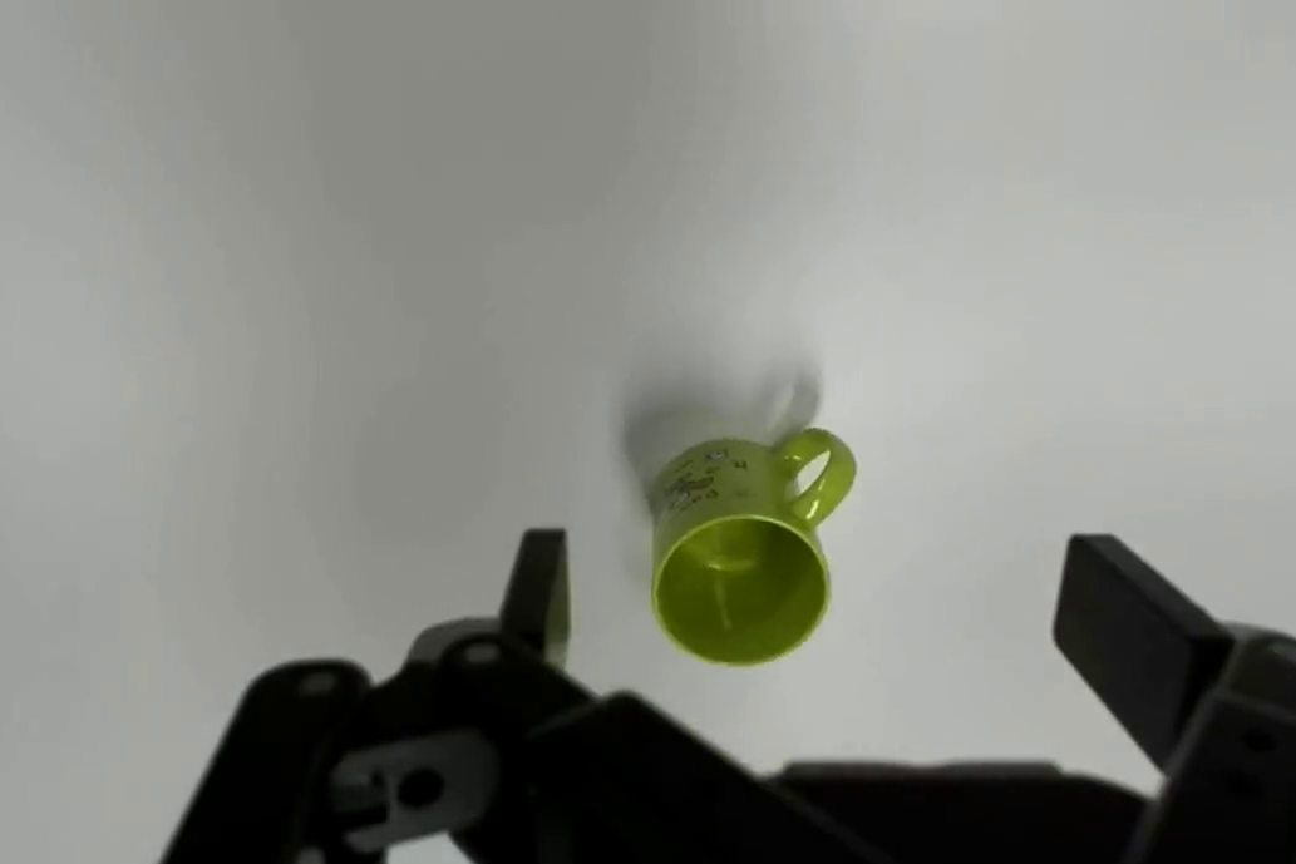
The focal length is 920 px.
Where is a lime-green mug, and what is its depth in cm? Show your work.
Position in the image: (739, 562)
Opposite edges: (750, 440), (758, 662)
Apparent size = sqrt((758 - 750)^2 + (662 - 440)^2) = 222 px
Physical size: about 11.5 cm
Distance = focal length * physical size / apparent size = 920 * 11.5 / 222 = 47.7 cm
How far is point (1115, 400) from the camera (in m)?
0.495
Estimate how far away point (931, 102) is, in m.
0.435
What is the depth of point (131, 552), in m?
0.534
